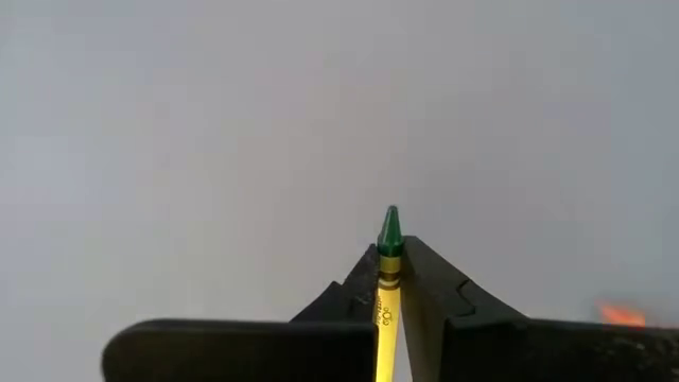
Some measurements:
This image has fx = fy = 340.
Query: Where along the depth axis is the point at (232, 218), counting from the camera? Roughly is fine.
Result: 19 centimetres
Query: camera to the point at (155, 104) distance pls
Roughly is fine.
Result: 19 centimetres
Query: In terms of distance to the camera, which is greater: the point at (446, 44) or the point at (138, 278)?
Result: The point at (138, 278)
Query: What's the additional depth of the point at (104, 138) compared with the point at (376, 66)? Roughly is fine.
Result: 3 centimetres
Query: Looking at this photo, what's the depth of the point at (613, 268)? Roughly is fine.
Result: 15 centimetres
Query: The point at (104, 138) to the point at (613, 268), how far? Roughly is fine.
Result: 27 centimetres
